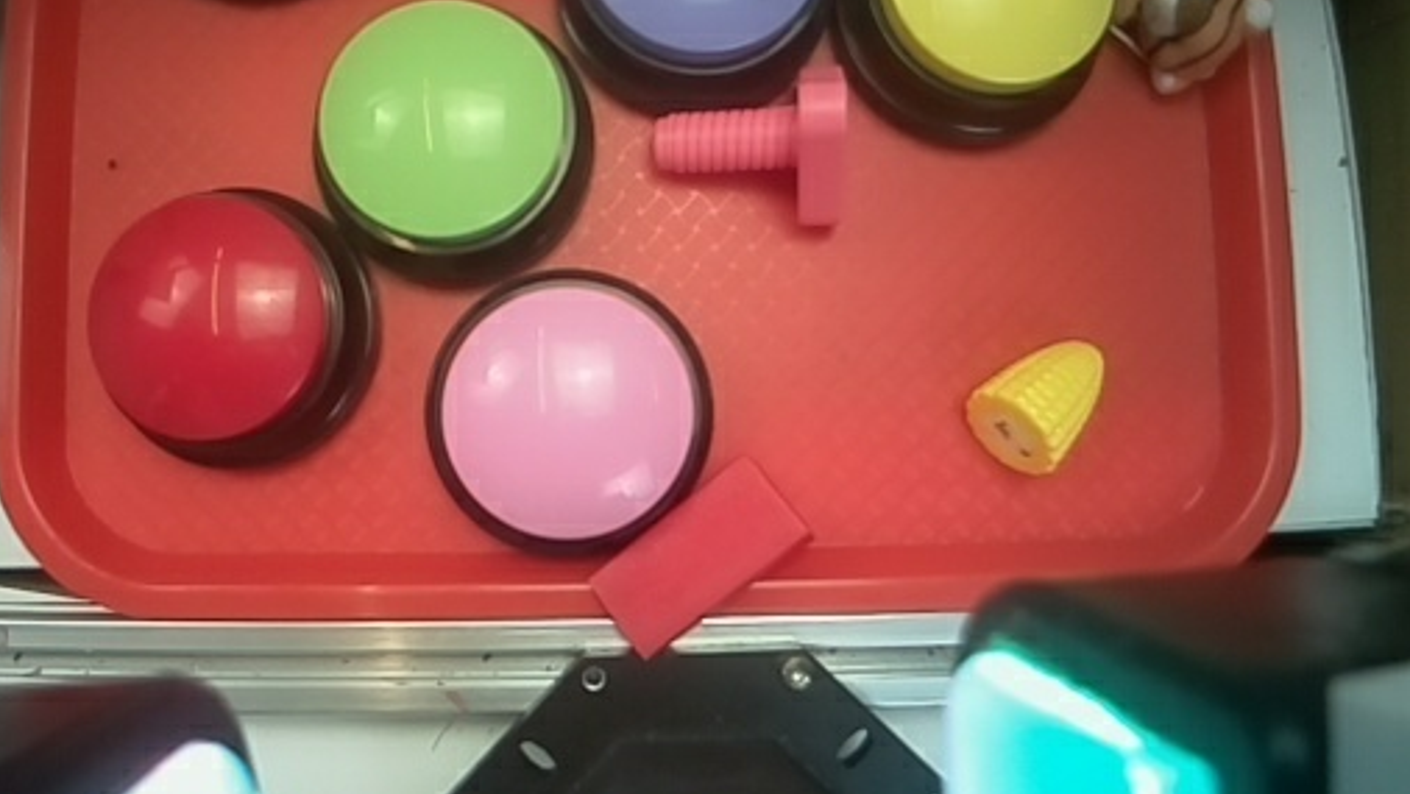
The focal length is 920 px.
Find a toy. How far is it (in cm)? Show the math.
Position in the image: (1040, 410)
Edges: (989, 454), (1096, 348)
Size in pixels = √((1096 − 989)² + (454 − 348)²) = 151 px
Physical size ≈ 4.6 cm
Depth = focal length × physical size ÷ size in pixels = 920 × 4.6 ÷ 151 = 28.0 cm
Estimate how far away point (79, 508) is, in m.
0.287
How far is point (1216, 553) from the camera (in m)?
0.282
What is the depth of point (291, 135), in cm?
29.3
